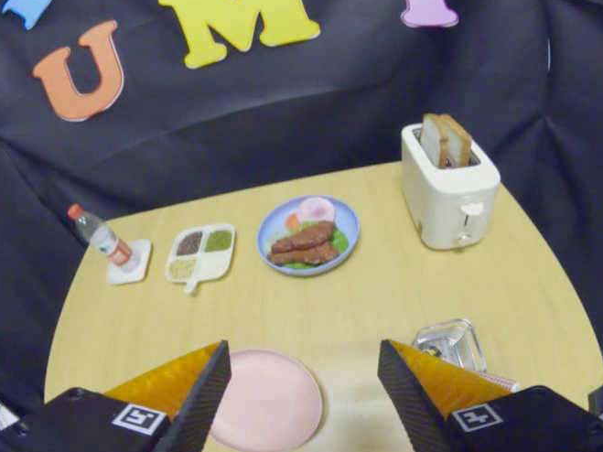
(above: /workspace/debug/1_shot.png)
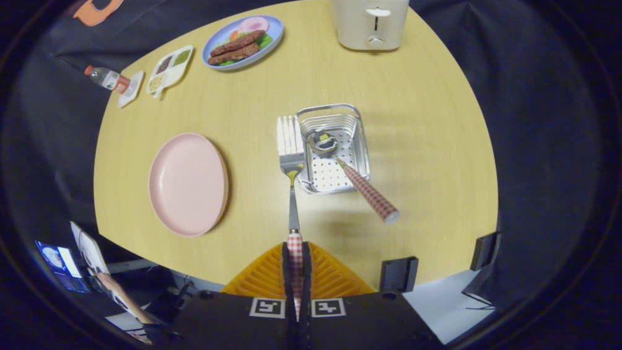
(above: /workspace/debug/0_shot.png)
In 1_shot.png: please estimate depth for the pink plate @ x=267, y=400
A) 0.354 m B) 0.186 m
A) 0.354 m
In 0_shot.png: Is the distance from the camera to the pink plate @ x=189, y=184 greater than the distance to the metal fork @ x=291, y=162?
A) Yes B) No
A) Yes
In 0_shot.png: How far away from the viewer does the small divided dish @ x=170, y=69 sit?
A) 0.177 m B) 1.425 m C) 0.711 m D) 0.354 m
D) 0.354 m
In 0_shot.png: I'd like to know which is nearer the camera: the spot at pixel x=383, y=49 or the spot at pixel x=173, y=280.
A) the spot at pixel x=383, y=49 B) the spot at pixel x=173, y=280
A) the spot at pixel x=383, y=49
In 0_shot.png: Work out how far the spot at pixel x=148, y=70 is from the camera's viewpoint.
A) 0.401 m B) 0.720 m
A) 0.401 m
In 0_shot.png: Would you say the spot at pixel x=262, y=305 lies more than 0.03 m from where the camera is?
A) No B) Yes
B) Yes
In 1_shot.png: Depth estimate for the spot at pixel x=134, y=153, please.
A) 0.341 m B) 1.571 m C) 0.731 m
C) 0.731 m
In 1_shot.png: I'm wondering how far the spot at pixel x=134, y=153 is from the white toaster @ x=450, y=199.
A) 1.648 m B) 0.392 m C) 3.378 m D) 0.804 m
D) 0.804 m
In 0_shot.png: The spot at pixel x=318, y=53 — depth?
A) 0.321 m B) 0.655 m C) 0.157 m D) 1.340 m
A) 0.321 m
